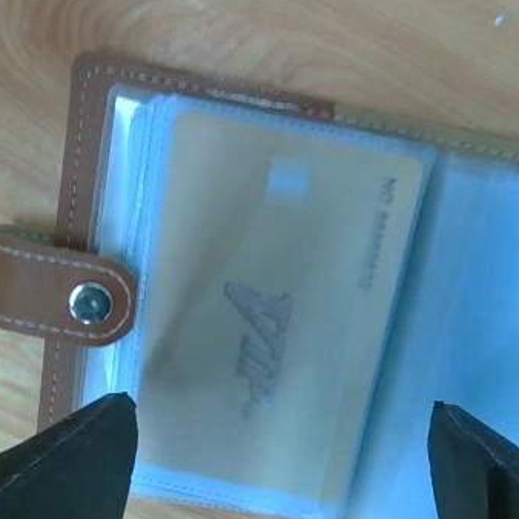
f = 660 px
Q1. Would the tan credit card make it through a 10 cm-wide passage?
A1. yes

Q2. What's the span of the tan credit card along its longest direction? Tell me briefly.
A2. Roughly 8.5 cm at its longest.

Q3. Please tell me the depth of the tan credit card as seen from the camera. Tell me briefly.
A3. Somewhere near 14.3 cm.

